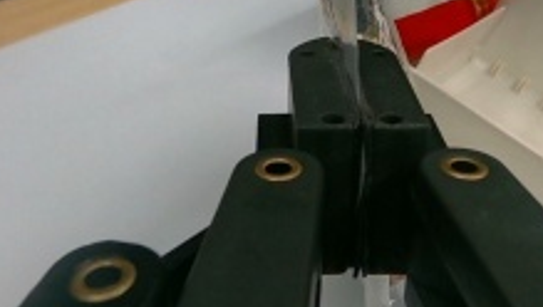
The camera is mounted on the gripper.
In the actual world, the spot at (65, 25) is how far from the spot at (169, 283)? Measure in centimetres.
37.6 cm
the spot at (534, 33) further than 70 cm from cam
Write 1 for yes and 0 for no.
0
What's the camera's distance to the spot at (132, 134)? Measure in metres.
0.339 m
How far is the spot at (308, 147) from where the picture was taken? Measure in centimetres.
8.7 cm
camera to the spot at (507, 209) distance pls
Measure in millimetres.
67 mm
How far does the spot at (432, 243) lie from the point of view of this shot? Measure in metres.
0.079 m
